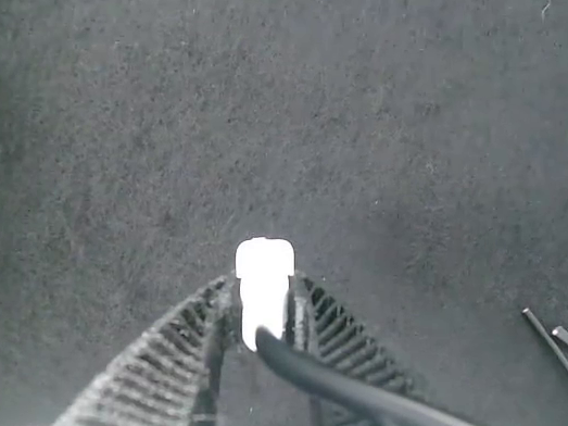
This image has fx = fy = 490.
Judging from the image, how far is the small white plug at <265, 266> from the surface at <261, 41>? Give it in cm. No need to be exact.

11 centimeters

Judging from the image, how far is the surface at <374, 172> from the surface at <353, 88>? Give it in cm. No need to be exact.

4 centimeters

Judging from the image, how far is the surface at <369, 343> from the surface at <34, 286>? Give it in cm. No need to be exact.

15 centimeters

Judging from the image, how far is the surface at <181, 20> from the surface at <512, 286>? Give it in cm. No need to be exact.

17 centimeters

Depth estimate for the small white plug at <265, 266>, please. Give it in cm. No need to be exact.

13 centimeters

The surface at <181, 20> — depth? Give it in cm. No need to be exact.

20 centimeters

